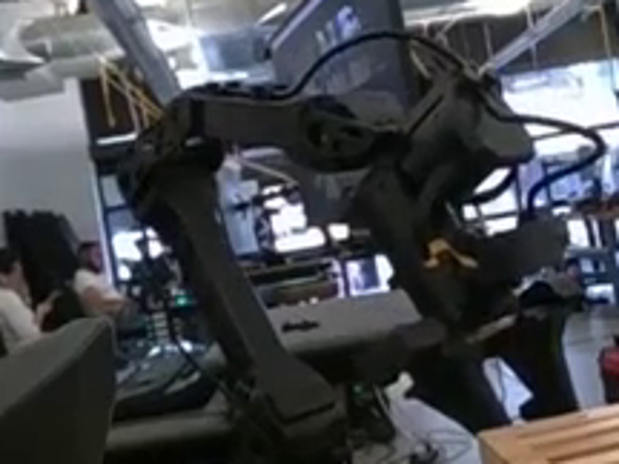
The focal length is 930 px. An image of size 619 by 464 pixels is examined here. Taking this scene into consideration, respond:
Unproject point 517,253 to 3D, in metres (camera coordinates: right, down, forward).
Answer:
(0.130, 0.013, 0.576)

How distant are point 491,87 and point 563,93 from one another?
5123 millimetres

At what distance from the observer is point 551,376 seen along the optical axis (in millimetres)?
624

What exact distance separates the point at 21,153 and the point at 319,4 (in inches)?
169.24

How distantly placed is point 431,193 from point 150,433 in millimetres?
744

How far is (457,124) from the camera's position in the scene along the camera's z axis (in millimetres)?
573

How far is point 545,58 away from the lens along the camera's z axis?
5.52 meters

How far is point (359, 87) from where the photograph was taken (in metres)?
1.33

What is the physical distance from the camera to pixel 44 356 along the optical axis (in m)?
0.09

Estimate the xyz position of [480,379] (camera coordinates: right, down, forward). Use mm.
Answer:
(103, 89, 563)

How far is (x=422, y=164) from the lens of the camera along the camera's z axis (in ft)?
1.95

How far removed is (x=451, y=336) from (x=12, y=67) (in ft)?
17.22

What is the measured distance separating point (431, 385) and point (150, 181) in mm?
352

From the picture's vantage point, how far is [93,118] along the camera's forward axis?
18.205 feet

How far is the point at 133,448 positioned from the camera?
1208 millimetres

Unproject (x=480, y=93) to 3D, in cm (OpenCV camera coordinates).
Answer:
(10.9, -8.9, 58.9)

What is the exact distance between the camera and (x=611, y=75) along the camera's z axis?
5.45m
